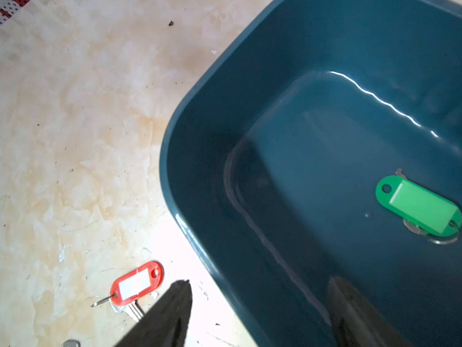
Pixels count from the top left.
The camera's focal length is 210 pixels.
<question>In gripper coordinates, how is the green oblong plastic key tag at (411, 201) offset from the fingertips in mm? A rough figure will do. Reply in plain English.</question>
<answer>About 99 millimetres to the right, 16 millimetres up and 51 millimetres forward.</answer>
